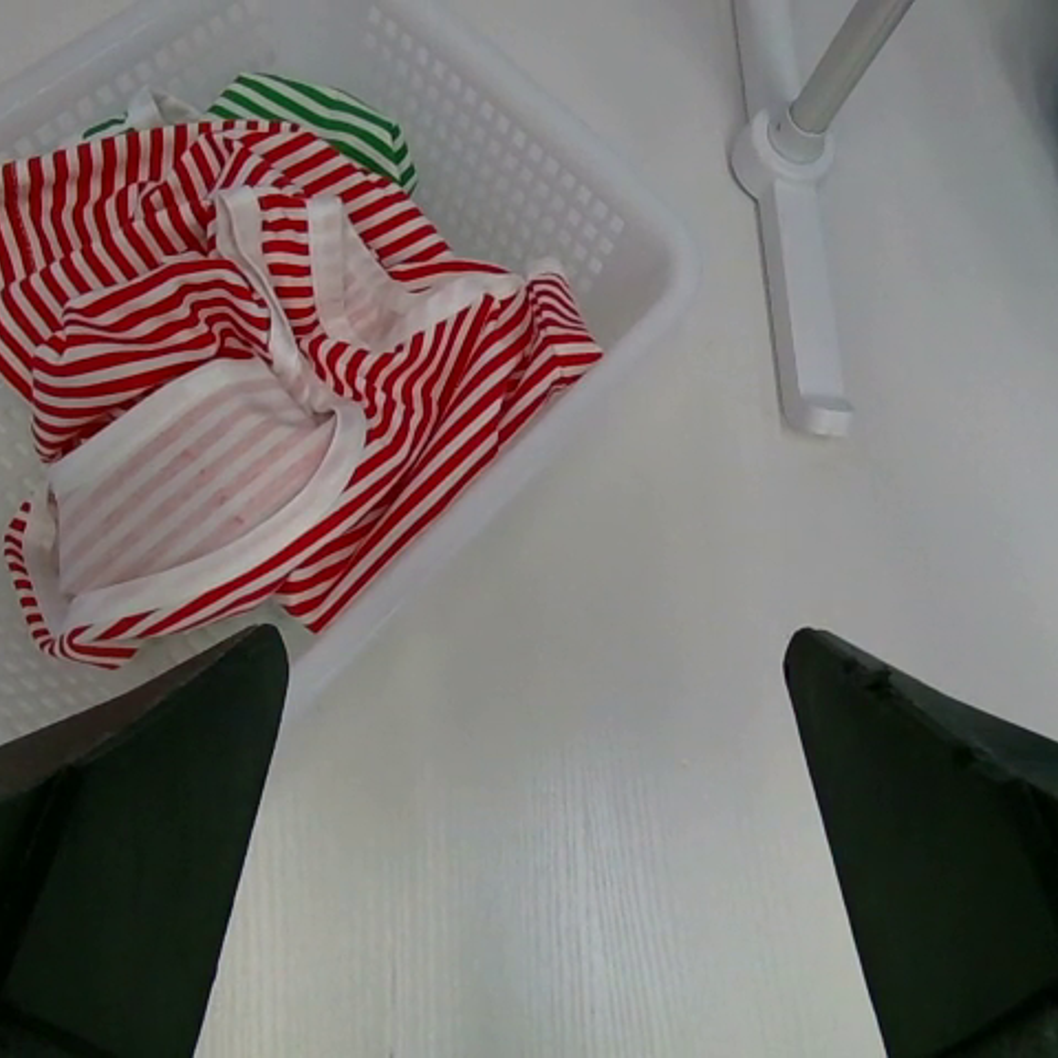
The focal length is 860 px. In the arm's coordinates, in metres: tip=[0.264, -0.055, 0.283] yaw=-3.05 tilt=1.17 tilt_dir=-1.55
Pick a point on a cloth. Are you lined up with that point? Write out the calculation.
Cloth: at (170, 252)
Spot straight below the gripper: (449, 746)
Offset right in the picture ≈ -0.127 m
Offset up in the picture ≈ 0.183 m
Picture right, in the arm's axes = (cos(yaw), sin(yaw)) = (cos(-3.05), sin(-3.05)) = (-0.996, -0.091)
Picture up, in the arm's axes = (-sin(yaw), cos(yaw)) = (0.091, -0.996)
Move = offset right × picture right + offset up × picture up = -0.127 × (-0.996, -0.091) + 0.183 × (0.091, -0.996) = (0.143, -0.171) m
Target = tip + move = (0.264, -0.055) + (0.143, -0.171) = (0.407, -0.226) m
Distance to move = √(0.143² + (-0.171)²) = 0.223 m
Lined up (within 0.02 m)? 0.223 ≥ 0.02, so no
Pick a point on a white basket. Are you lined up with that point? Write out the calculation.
White basket: at (519, 186)
Spot straight below the gripper: (449, 746)
Offset right in the picture ≈ 0.016 m
Offset up in the picture ≈ 0.258 m
Picture right, in the arm's axes = (cos(yaw), sin(yaw)) = (cos(-3.05), sin(-3.05)) = (-0.996, -0.091)
Picture up, in the arm's axes = (-sin(yaw), cos(yaw)) = (0.091, -0.996)
Move = offset right × picture right + offset up × picture up = 0.016 × (-0.996, -0.091) + 0.258 × (0.091, -0.996) = (0.008, -0.258) m
Target = tip + move = (0.264, -0.055) + (0.008, -0.258) = (0.272, -0.313) m
Distance to move = √(0.008² + (-0.258)²) = 0.258 m
Lined up (within 0.02 m)? 0.258 ≥ 0.02, so no
